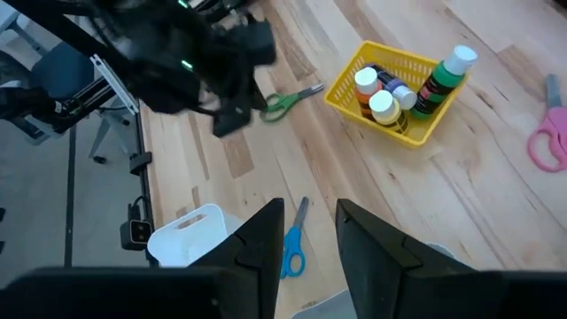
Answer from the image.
If a bug swapped left and right in a detector, which object would it wrongly call the left one, the green bottle at pixel (x=446, y=78) or the pink scissors? the pink scissors
Which side should I shove the pink scissors from, left or right, so it slides out of the frame across the closer side edge? left
If a hook dragged the basket at pixel (x=408, y=66) horizontally until it lined up with the picture's centre, would it move left or right? left
